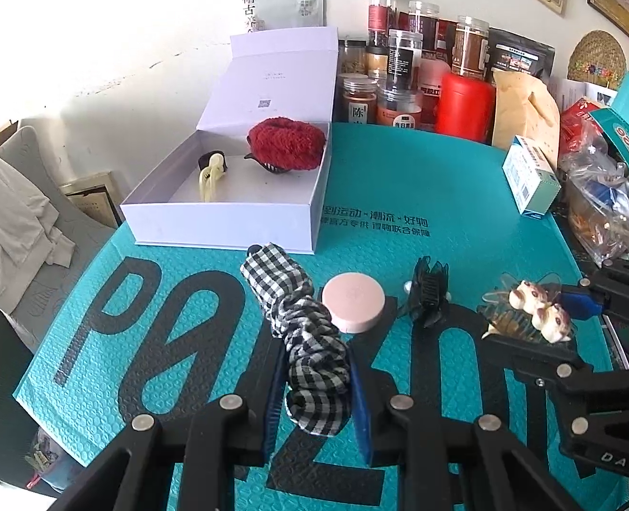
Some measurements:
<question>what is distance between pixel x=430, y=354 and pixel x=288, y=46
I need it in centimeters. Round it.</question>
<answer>It's about 61 cm.</answer>
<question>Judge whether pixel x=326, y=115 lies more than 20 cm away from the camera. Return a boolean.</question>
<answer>true</answer>
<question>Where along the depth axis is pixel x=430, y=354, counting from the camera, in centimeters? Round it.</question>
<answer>22 cm.</answer>
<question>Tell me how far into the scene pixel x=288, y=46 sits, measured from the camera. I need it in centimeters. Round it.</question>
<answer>Maybe 51 cm.</answer>
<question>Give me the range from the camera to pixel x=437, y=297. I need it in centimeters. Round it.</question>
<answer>The depth is 23 cm.</answer>
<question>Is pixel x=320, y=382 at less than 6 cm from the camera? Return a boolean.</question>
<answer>false</answer>
